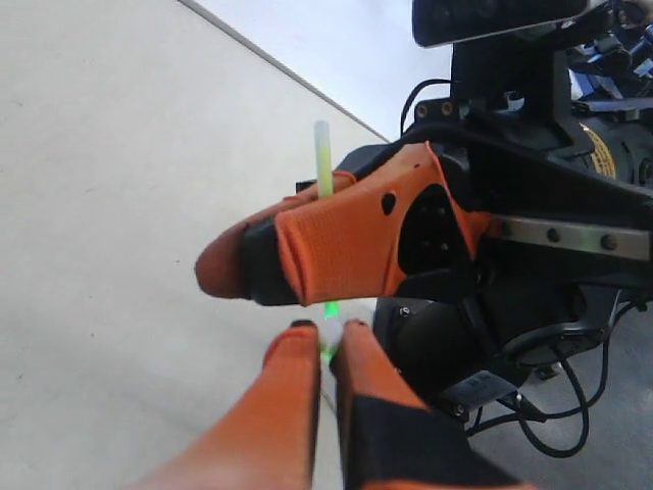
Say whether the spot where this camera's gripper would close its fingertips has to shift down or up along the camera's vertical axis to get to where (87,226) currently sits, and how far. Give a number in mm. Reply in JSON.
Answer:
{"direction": "up", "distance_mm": 29}

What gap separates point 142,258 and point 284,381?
13.64 inches

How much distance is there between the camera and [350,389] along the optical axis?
85 mm

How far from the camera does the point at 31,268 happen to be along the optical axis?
355 mm

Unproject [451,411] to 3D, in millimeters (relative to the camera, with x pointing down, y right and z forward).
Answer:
(158, 105, 420)

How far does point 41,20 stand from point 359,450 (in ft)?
1.925

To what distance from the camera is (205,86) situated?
0.592 meters

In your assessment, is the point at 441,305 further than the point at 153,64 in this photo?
No

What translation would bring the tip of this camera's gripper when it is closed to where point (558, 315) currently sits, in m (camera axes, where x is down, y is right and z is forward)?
(0.031, 0.154, 0.219)

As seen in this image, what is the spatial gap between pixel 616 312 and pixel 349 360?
335 millimetres

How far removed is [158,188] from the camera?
45.7 cm

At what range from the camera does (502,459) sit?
4.151 feet

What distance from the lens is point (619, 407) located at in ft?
5.446

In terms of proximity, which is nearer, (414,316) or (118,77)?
(414,316)

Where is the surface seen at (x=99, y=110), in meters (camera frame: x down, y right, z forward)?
(-0.106, -0.215, 0.482)

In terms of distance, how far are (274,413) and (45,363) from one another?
12.01 inches

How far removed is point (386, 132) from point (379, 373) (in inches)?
27.16

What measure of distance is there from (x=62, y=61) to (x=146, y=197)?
0.177 metres

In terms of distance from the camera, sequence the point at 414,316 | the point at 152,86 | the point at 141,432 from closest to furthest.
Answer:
1. the point at 141,432
2. the point at 414,316
3. the point at 152,86

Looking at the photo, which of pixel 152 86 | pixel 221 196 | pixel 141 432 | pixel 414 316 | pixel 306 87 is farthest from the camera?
pixel 306 87

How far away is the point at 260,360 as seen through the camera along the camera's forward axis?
400mm

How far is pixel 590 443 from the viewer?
4.830ft

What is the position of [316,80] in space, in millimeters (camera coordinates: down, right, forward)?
(-209, -12, 743)

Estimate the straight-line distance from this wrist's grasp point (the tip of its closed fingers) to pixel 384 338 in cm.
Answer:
33.2

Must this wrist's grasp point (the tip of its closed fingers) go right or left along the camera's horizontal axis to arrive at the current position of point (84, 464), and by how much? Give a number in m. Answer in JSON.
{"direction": "left", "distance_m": 0.144}

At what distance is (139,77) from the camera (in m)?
0.542

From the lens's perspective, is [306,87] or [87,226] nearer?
[87,226]
